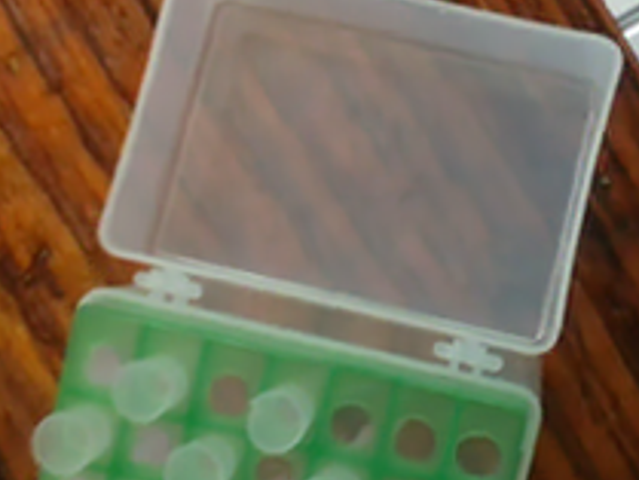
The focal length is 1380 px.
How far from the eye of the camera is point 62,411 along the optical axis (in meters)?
0.36

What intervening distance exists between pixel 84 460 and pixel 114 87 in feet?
0.60

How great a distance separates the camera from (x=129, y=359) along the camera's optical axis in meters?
0.36

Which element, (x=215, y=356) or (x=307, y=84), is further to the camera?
(x=307, y=84)

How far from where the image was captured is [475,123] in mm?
394

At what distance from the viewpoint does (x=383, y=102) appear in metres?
0.40

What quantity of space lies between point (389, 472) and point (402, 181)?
0.09 meters

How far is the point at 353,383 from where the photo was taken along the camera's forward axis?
1.171 feet

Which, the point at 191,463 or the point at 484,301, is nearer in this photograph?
the point at 191,463

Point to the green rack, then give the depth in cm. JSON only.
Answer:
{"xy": [420, 392], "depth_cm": 35.5}

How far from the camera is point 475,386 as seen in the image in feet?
1.17

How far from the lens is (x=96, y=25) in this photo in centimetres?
50.4

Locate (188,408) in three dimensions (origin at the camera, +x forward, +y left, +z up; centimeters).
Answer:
(36.1, 3.3, -4.3)

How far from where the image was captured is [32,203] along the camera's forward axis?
513mm

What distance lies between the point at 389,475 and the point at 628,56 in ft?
0.62

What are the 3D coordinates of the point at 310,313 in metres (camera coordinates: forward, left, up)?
(0.385, 0.002, -0.020)

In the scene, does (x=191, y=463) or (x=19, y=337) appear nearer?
(x=191, y=463)

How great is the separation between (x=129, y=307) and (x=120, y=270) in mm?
141
